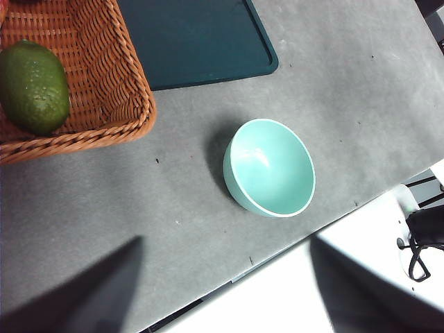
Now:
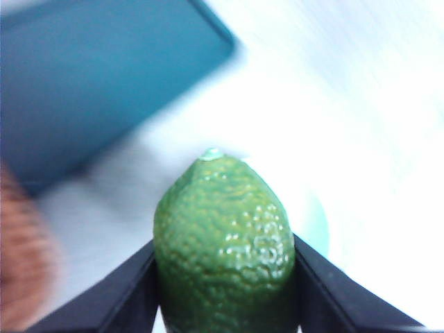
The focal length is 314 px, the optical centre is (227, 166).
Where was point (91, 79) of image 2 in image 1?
[180, 38]
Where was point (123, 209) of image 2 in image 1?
[176, 121]
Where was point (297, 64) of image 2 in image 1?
[310, 90]
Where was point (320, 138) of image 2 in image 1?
[313, 142]
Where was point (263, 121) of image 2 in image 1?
[279, 114]
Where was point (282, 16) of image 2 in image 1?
[308, 58]
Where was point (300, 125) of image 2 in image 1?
[302, 127]
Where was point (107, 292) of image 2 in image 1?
on the gripper
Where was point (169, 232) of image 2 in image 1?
moved
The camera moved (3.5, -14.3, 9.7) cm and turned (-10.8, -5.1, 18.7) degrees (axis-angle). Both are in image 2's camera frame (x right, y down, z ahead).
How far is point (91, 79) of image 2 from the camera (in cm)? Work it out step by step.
Same point in image 1: (180, 38)
Lens distortion: small
Without the rotation = (180, 38) rotated by (10.8, 5.1, -18.7) degrees = (153, -14)
Shift in y = -14 - 79 = -93 px
Pixels from centre = -14 - 166 = -180 px
Depth = (focal length * move down - pixels from centre * move ahead) / shift = (314 * (-14.3) - (-180) * 9.7) / (-93) = (-4490.2 - (-1746)) / (-93) = -2744.2 / (-93) = 29.5 cm
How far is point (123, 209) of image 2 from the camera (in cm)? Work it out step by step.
Same point in image 1: (176, 121)
Lens distortion: small
Without the rotation = (176, 121) rotated by (10.8, 5.1, -18.7) degrees = (181, 75)
Shift in y = 75 - 209 = -134 px
Pixels from centre = 75 - 166 = -91 px
Depth = (focal length * move down - pixels from centre * move ahead) / shift = (314 * (-14.3) - (-91) * 9.7) / (-134) = (-4490.2 - (-882.7)) / (-134) = -3607.5 / (-134) = 26.9 cm
